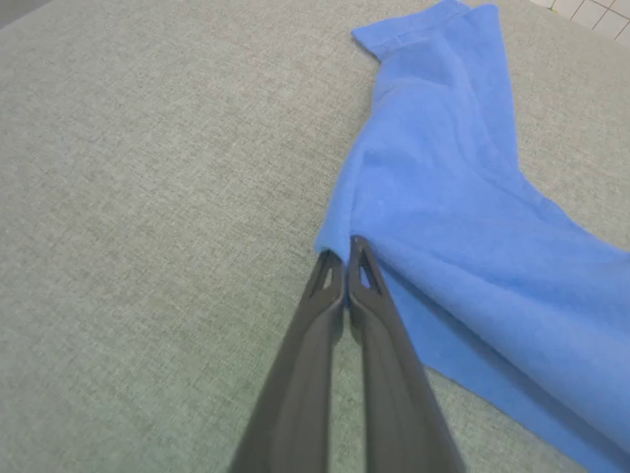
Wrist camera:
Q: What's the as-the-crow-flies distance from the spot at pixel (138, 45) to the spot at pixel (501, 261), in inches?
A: They're about 9.9 in apart.
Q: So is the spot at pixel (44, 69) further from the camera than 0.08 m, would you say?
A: Yes.
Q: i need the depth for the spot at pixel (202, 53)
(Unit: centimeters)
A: 20.2 cm or so.
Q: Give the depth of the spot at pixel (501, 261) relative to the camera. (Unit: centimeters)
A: Depth: 14.3 cm.
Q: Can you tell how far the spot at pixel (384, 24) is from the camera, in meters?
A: Depth: 0.214 m.
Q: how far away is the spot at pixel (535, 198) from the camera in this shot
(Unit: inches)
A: It's about 6.4 in away.
